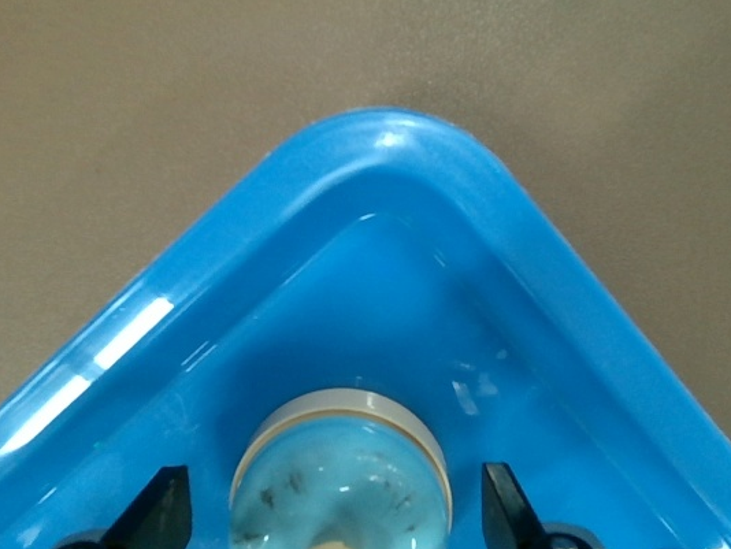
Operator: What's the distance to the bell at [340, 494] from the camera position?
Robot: Roughly 12.8 cm from the viewpoint.
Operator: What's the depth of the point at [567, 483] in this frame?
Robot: Looks like 15.9 cm.
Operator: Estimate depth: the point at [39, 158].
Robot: About 15.5 cm from the camera.
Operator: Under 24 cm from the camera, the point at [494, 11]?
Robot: Yes.
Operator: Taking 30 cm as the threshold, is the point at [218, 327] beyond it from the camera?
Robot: No.
